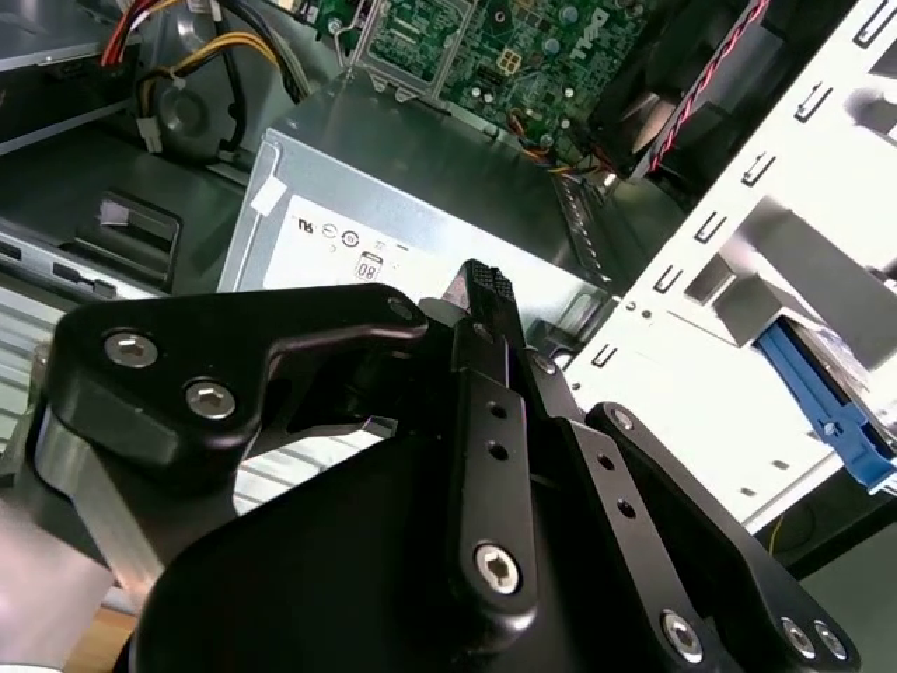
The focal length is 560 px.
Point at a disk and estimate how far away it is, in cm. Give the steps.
Location: (830, 410)
Opposite edges: (809, 421), (839, 396)
Size in pixels = sqrt((839 - 809)**2 + (421 - 396)**2) = 39 px
Real size ~ 2.0 cm
Depth = focal length * real size / size in pixels = 560 * 2.0 / 39 = 28.7 cm
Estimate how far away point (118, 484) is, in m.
0.067
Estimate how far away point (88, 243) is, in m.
0.215
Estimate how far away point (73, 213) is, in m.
0.266
